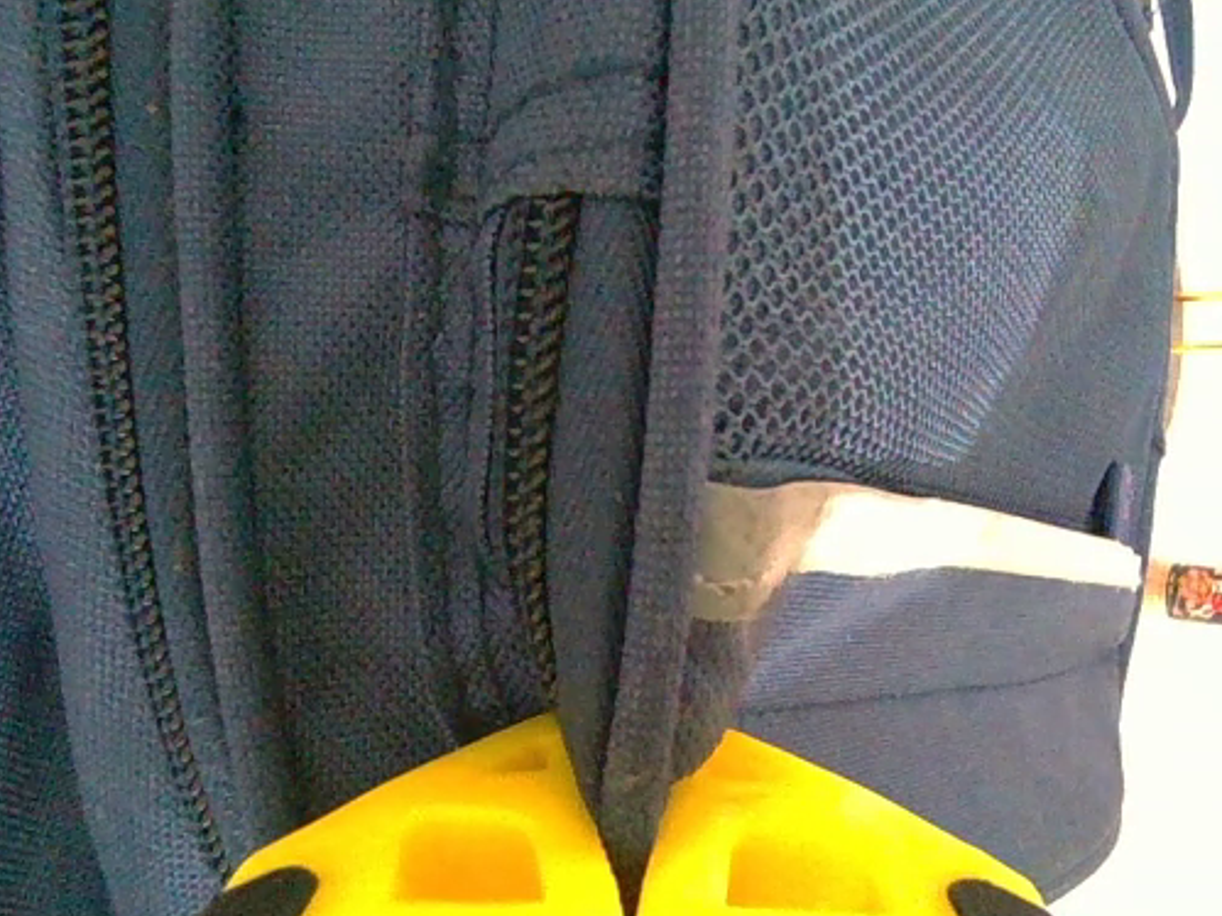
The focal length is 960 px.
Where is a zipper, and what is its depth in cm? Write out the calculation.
Pixel: (544, 219)
Edges: (524, 626), (545, 196)
Size in pixels = sqrt((545 - 524)^2 + (626 - 196)^2) = 431 px
Actual size ≈ 3.3 cm
Distance from the camera = focal length * actual size / size in pixels = 960 * 3.3 / 431 = 7.4 cm
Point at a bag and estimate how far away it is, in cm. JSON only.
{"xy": [419, 319], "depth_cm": 8.1}
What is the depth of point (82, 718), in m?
0.087
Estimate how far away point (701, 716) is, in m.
0.074
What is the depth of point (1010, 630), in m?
0.145
